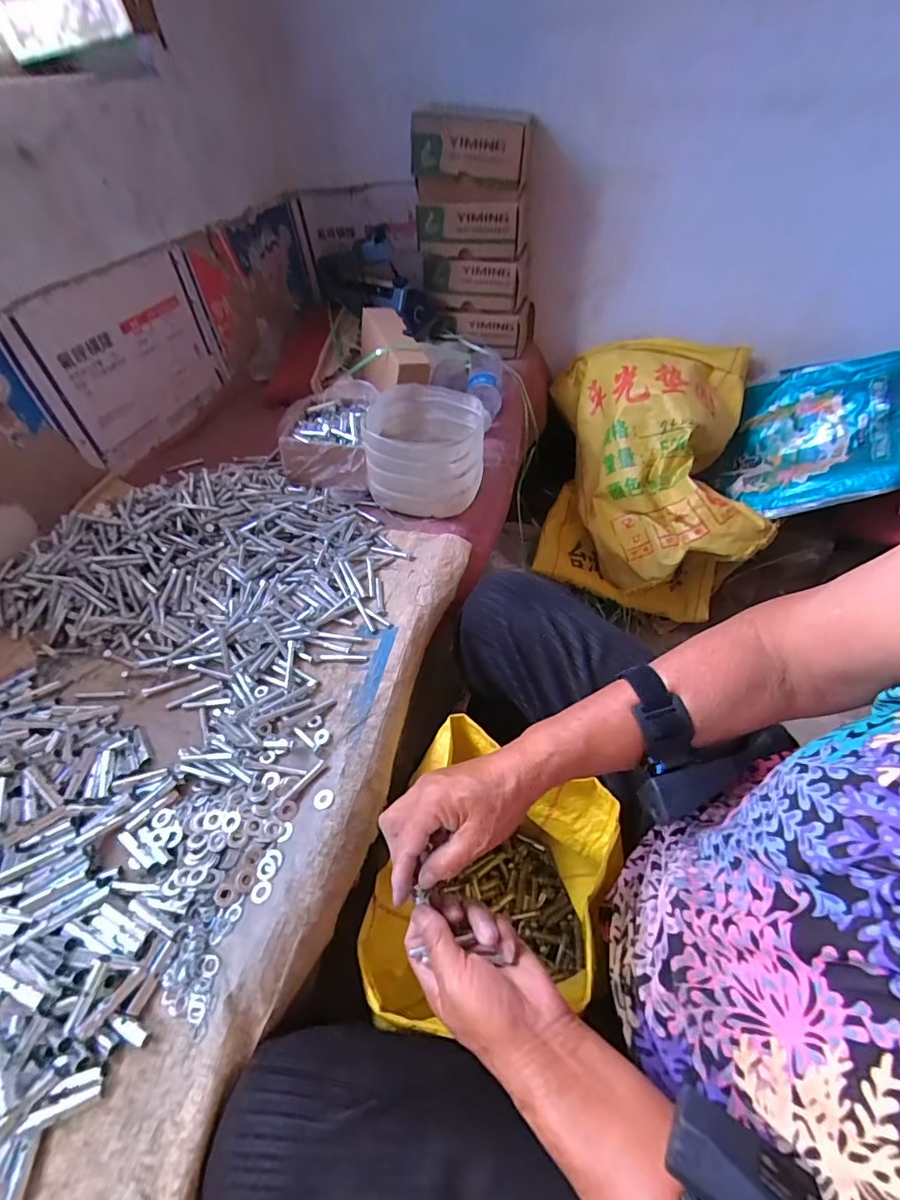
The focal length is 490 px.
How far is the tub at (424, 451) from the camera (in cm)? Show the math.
Endpoints: (422, 384), (422, 518)
Physical size: about 18.7 cm
Apparent size = 518 - 384 = 134 px
Distance from the camera = focal length * physical size / apparent size = 490 * 18.7 / 134 = 68.4 cm
